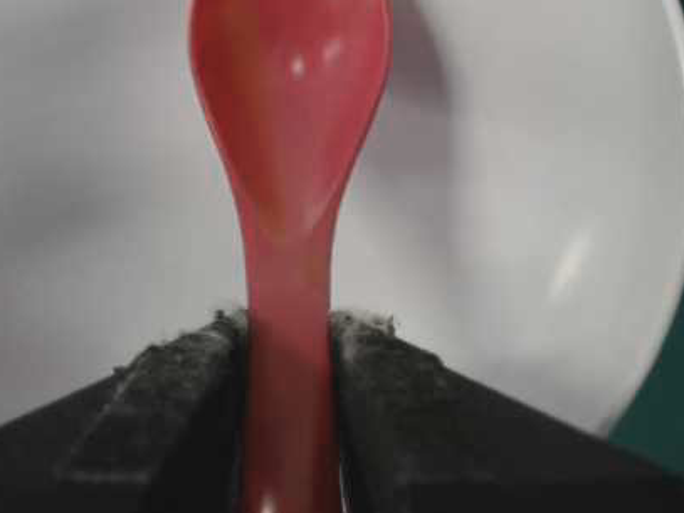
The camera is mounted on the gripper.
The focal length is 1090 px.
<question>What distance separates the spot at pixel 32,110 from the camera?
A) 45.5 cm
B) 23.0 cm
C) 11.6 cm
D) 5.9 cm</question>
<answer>B) 23.0 cm</answer>
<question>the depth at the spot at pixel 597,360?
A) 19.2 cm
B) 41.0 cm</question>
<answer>A) 19.2 cm</answer>
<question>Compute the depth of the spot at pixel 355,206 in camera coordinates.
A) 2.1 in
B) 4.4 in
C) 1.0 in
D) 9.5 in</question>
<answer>D) 9.5 in</answer>
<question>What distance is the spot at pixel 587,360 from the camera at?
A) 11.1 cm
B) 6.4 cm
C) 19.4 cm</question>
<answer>C) 19.4 cm</answer>
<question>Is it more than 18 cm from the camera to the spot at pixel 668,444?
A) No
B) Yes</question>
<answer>B) Yes</answer>
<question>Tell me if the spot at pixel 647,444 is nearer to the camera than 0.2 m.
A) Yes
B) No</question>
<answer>B) No</answer>
